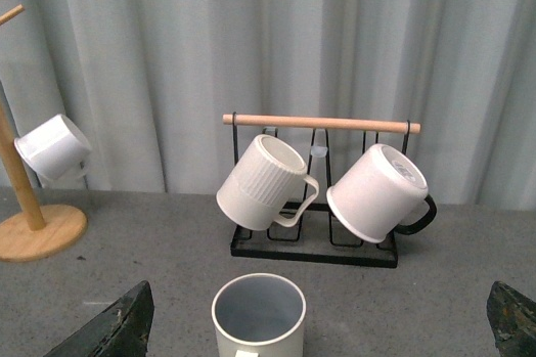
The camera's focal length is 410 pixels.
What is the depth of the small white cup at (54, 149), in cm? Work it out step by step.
True size ≈ 6.4 cm
Edge pixels: (38, 127), (69, 168)
Size in the image = sqrt((69 - 38)^2 + (168 - 127)^2) = 51 px
Depth = focal length * true size / size in the image = 410 * 6.4 / 51 = 51.5 cm
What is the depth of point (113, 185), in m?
0.71
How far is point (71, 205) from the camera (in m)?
0.68
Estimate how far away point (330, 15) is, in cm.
55.7
